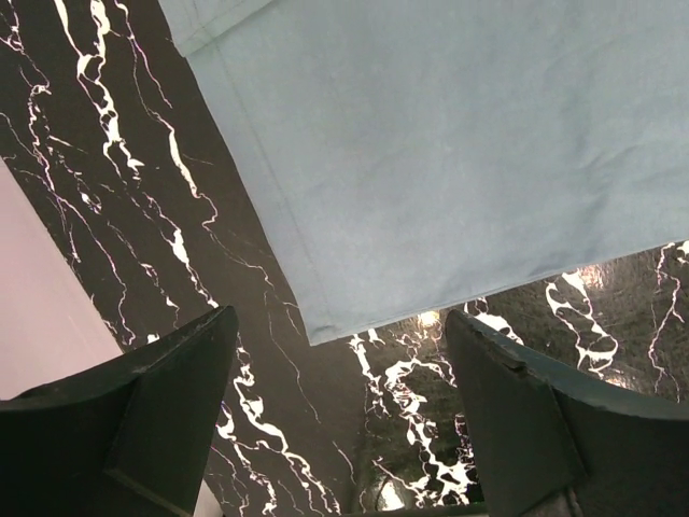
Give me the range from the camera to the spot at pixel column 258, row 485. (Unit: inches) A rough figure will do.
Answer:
16 inches
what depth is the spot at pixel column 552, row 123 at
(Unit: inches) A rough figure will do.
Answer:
10 inches
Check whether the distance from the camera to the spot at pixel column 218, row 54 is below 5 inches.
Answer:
no
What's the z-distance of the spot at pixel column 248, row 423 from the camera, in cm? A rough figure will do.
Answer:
39 centimetres
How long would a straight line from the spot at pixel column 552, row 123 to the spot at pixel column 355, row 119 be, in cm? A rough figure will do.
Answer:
12 centimetres
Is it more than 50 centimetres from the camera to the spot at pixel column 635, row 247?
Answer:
no
